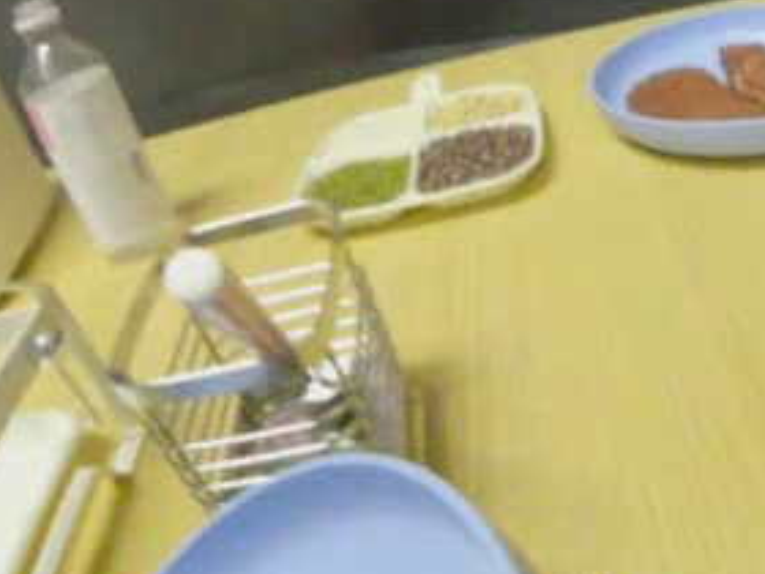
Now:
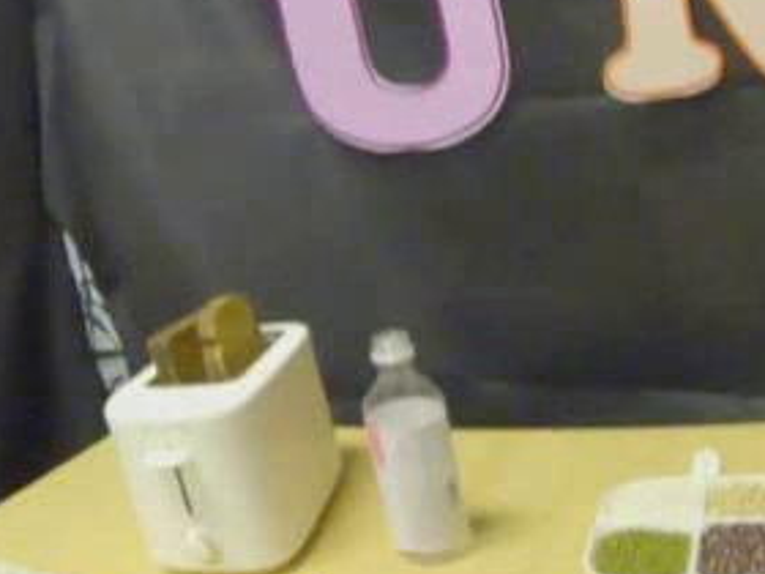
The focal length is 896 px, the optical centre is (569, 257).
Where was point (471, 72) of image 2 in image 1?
out of view
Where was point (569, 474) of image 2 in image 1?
[287, 137]
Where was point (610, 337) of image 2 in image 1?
[316, 10]
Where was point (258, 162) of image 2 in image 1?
out of view
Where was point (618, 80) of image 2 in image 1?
out of view
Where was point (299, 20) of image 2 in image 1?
out of view
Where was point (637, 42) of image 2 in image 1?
out of view
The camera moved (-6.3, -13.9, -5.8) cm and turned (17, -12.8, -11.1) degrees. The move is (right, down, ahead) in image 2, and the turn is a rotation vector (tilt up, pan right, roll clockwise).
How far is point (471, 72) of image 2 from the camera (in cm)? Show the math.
In image 1: out of view, so can't triangulate
Estimated depth ≈ 90.5 cm
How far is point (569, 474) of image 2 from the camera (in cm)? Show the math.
In image 1: (287, 137)
Lens distortion: too large to triangulate
Estimated depth ≈ 74.1 cm
